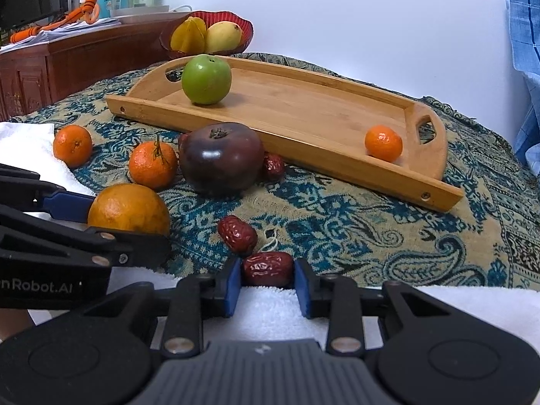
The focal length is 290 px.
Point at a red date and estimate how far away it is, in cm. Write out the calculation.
Pixel: (267, 268)
Edges: (267, 286), (268, 251)
Size in pixels = √((268 − 267)² + (286 − 251)²) = 35 px
Real size ≈ 1.7 cm
Depth = focal length × real size / size in pixels = 290 × 1.7 / 35 = 14.1 cm
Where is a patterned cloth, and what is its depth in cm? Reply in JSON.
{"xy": [344, 226], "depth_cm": 20.2}
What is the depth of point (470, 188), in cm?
25.4
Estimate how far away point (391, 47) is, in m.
0.627
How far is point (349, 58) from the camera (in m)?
0.690
